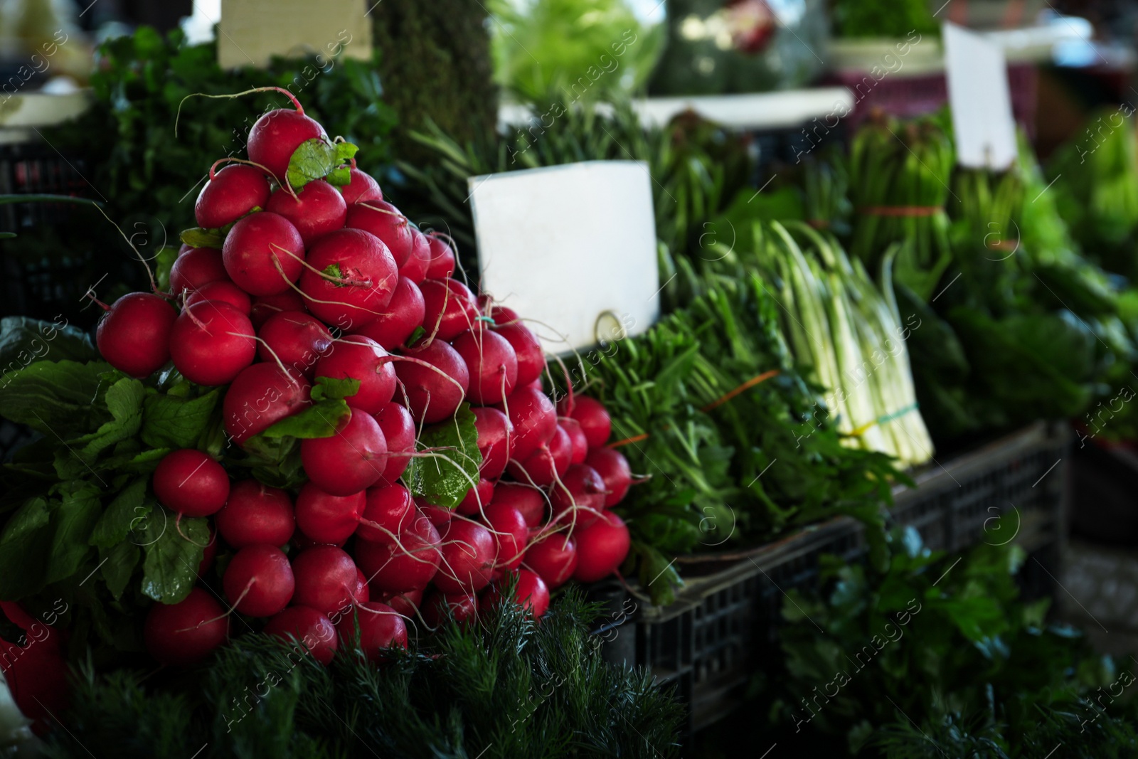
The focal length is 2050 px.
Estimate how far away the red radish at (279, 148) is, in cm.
74.6
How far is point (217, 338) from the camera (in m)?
0.724
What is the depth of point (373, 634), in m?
0.742
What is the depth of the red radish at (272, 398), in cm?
72.4
